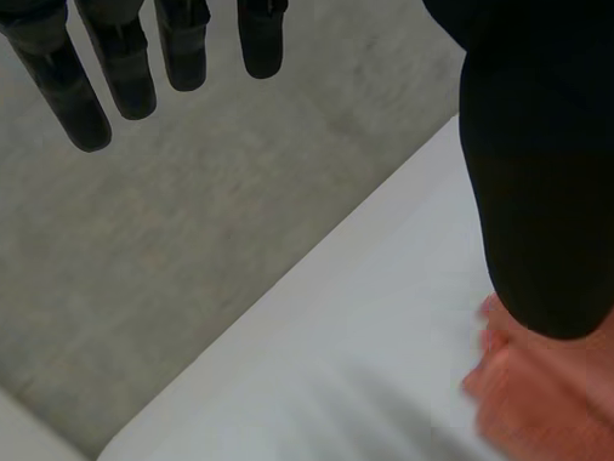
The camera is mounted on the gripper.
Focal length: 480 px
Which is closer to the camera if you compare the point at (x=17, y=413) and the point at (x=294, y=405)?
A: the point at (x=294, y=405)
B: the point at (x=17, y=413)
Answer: A
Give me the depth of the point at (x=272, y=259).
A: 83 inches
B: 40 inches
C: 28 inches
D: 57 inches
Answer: C
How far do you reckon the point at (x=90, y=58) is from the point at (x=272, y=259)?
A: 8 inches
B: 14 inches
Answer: B
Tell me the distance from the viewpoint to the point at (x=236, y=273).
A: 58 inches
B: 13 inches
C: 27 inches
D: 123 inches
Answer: C
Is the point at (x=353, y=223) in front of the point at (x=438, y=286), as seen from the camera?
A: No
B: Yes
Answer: A
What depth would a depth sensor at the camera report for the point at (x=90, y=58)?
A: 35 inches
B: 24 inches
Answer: B
